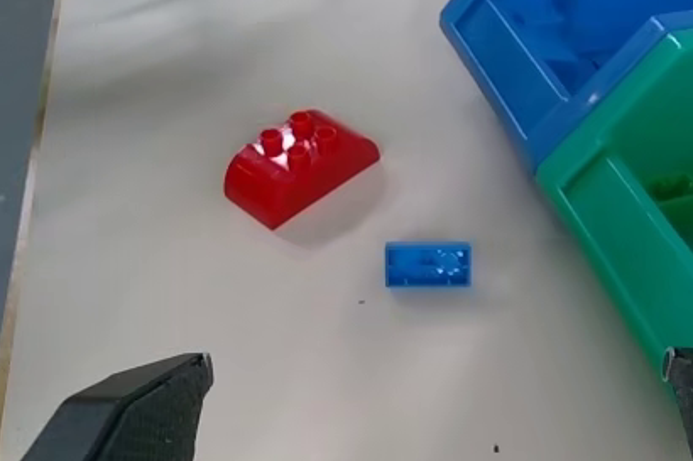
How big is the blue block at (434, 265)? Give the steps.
Real size ≈ 3.0 cm
Endpoints: (386, 265), (470, 265)
Apparent size = 470 − 386 = 84 px
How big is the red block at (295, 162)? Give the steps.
Real size ≈ 5.5 cm
Endpoints: (235, 202), (346, 129)
Apparent size = √((346 − 235)² + (202 − 129)²) = 133 px
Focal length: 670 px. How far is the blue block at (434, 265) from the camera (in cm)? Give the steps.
Depth = focal length × real size ÷ apparent size = 670 × 3.0 ÷ 84 = 23.9 cm
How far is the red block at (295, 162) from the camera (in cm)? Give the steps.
Depth = focal length × real size ÷ apparent size = 670 × 5.5 ÷ 133 = 27.7 cm
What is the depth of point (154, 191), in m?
0.279
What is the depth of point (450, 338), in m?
0.232
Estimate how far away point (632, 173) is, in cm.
21.7
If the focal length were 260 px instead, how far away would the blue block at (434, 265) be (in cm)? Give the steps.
Depth = focal length × real size ÷ apparent size = 260 × 3.0 ÷ 84 = 9.3 cm
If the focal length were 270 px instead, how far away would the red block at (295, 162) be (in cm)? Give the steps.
Depth = focal length × real size ÷ apparent size = 270 × 5.5 ÷ 133 = 11.2 cm
